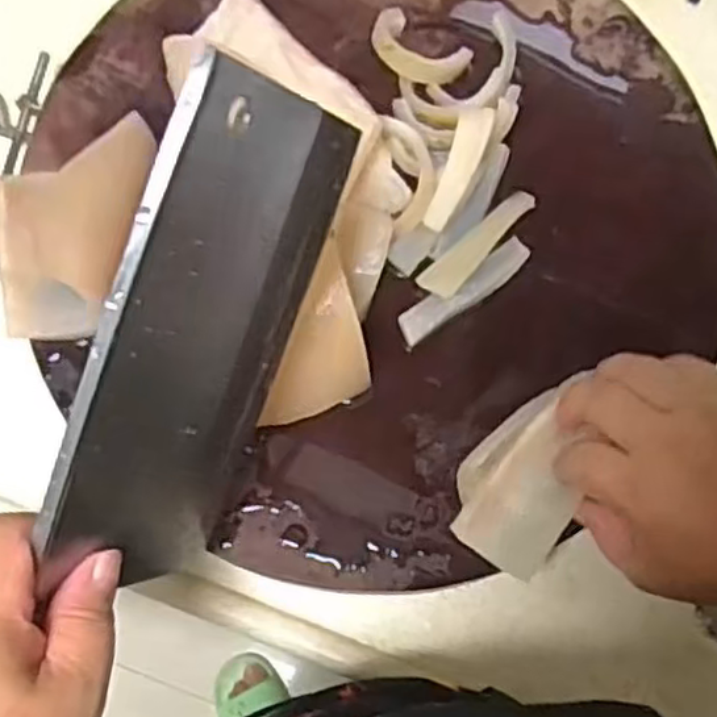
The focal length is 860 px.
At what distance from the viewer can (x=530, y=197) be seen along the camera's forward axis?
1.551 feet

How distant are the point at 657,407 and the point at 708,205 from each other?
0.17 m

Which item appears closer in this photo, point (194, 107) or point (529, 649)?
point (194, 107)

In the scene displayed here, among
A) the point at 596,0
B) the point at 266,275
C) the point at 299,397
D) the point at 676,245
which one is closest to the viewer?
the point at 266,275

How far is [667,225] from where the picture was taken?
0.48 m

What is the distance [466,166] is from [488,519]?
18.2cm

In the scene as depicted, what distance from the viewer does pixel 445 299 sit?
45.6 cm

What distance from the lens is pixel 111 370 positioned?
288 mm

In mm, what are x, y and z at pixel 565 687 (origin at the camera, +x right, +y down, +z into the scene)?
(114, 181, 441)

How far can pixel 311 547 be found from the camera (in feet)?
1.39

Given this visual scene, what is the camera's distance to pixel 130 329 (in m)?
0.29

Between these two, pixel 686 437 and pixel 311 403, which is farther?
pixel 311 403

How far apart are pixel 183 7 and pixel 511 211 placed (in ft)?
0.69

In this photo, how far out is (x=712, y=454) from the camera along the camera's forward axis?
13.41 inches

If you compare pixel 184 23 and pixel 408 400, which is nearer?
pixel 408 400

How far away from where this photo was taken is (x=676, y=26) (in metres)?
0.57

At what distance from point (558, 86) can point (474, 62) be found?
0.05 m

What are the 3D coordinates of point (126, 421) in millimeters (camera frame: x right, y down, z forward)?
(-78, 24, 305)

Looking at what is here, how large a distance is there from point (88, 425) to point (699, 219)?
346 millimetres

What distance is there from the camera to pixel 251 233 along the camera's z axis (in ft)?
1.04

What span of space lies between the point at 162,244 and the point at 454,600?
0.883 ft

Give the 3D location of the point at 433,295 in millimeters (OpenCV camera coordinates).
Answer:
(40, -29, 457)

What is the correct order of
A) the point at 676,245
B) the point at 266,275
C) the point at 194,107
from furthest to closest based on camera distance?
the point at 676,245 → the point at 266,275 → the point at 194,107
